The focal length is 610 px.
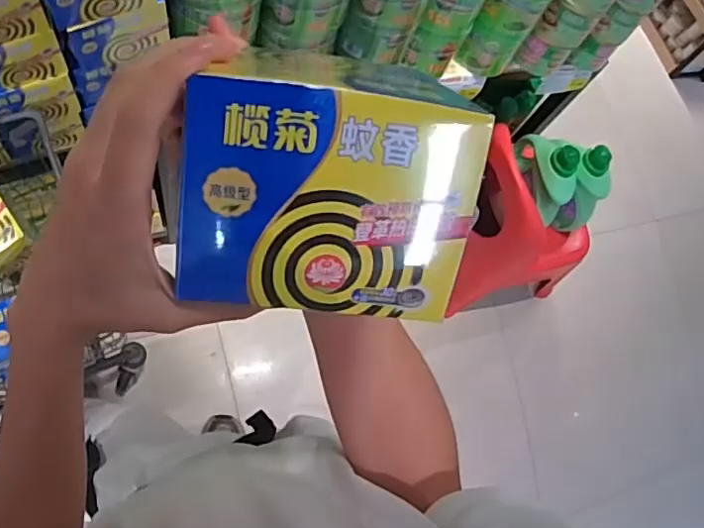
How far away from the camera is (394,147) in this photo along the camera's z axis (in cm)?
25.9

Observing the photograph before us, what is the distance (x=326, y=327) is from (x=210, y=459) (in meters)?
0.16

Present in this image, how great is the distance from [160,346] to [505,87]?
1111mm

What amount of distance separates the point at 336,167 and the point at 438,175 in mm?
46

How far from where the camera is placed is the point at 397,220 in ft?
0.91

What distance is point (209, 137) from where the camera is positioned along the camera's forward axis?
0.794ft

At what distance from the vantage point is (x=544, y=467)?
1.63m

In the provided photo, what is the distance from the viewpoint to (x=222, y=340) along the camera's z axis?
60.98 inches

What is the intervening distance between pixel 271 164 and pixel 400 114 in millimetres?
60

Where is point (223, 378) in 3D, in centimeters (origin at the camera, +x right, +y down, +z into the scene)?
(-32.5, 29.0, 151.1)

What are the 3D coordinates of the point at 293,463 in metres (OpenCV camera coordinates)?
(-0.042, 0.154, 0.459)

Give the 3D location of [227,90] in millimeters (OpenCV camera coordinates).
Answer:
(-47, -70, 236)

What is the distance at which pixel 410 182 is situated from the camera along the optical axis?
270 millimetres

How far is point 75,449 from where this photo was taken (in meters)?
0.34

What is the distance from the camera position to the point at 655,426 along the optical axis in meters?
1.81

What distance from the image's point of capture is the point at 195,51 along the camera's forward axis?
23.3 centimetres

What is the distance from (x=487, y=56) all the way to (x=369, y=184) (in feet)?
3.17
